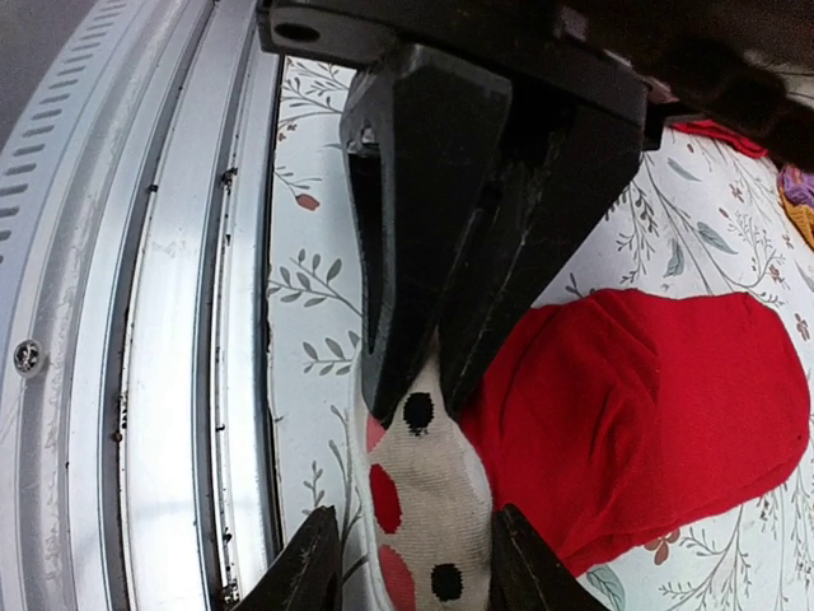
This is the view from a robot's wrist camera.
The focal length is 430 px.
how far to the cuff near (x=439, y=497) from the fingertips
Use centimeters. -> 1.5 cm.
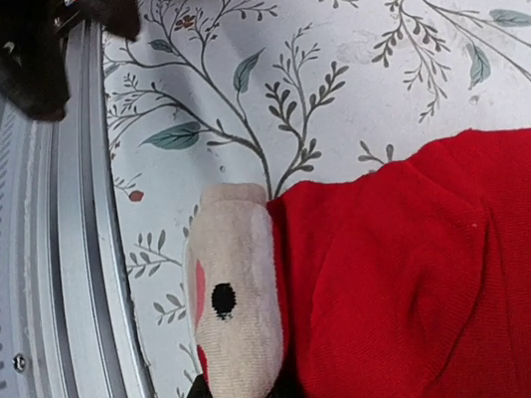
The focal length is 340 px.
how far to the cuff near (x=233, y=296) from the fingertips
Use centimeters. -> 3.5 cm.
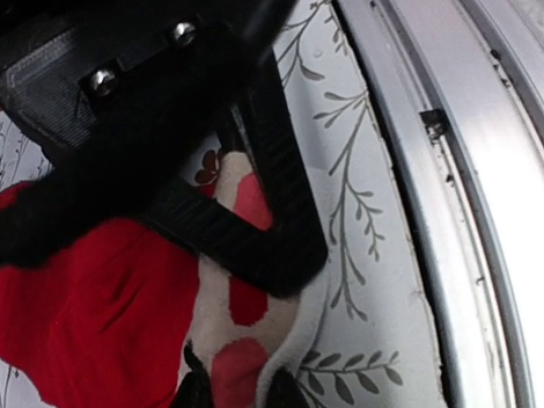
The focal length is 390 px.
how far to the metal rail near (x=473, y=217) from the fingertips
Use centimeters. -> 7.7 cm.
